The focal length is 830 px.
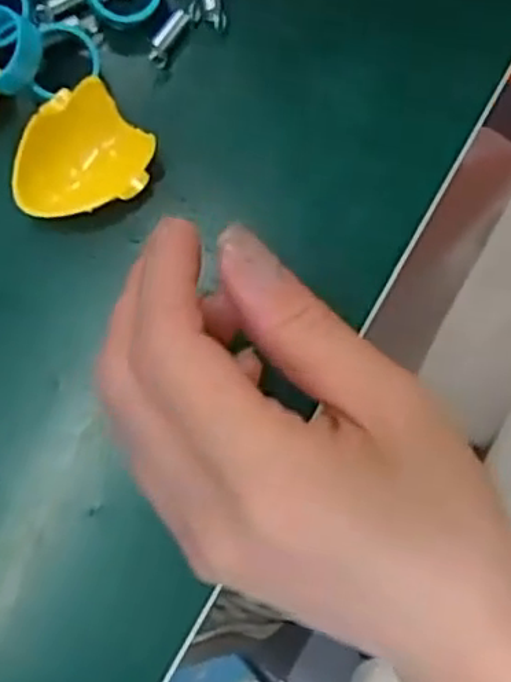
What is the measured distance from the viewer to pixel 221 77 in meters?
0.277

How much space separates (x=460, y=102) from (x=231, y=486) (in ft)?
0.559

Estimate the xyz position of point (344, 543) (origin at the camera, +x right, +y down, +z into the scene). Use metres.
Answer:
(0.019, 0.043, 0.181)

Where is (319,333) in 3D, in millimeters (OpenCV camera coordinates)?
(15, -2, 200)

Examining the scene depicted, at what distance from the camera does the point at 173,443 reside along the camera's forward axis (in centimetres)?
18.1

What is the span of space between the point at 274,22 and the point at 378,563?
0.607ft

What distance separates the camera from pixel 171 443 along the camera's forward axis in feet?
0.595

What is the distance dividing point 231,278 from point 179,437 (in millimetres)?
42

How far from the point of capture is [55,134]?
261 mm

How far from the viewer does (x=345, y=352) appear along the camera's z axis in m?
0.200

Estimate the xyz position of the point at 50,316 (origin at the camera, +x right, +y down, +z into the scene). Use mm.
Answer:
(-66, -8, 266)

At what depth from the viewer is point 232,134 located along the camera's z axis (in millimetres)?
276

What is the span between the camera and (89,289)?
0.877 ft

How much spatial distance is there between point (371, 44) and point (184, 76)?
6.6cm

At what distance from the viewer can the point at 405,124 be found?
27.9cm

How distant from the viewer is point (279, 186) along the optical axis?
277 mm
